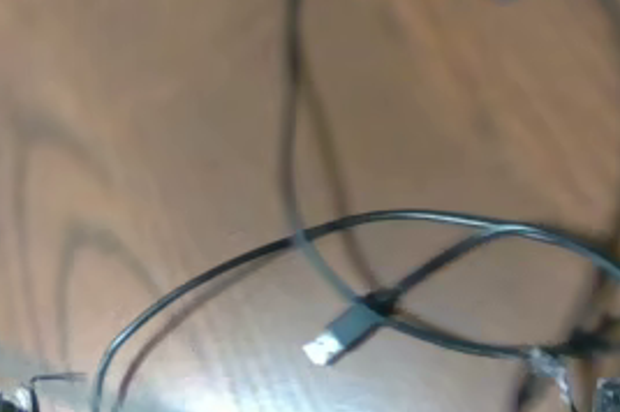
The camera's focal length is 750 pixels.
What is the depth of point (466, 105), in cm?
37.7
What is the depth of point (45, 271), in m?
0.441
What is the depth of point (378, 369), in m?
0.350
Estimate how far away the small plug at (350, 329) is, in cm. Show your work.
True size ≈ 4.9 cm
Endpoints: (314, 360), (392, 295)
Apparent size = √((392 − 314)² + (360 − 295)²) = 102 px
Distance from the camera = focal length × true size ÷ apparent size = 750 × 4.9 ÷ 102 = 36.0 cm
